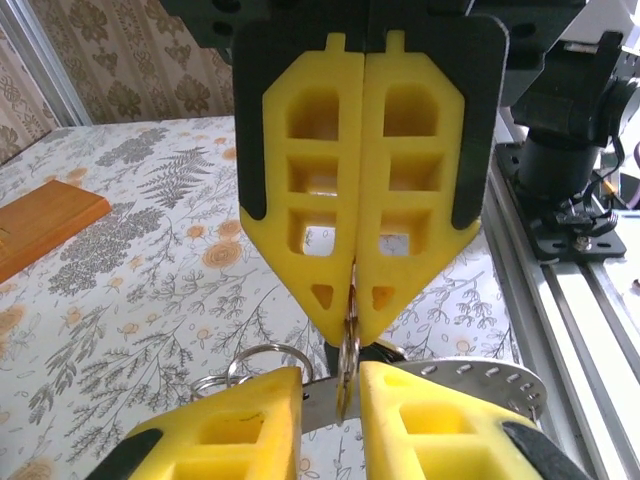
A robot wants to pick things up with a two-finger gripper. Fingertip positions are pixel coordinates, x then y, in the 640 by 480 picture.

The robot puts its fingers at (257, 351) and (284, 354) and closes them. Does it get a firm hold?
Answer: No

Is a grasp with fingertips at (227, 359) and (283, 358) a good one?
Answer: No

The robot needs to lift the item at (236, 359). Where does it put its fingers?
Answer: [[266, 337], [267, 371]]

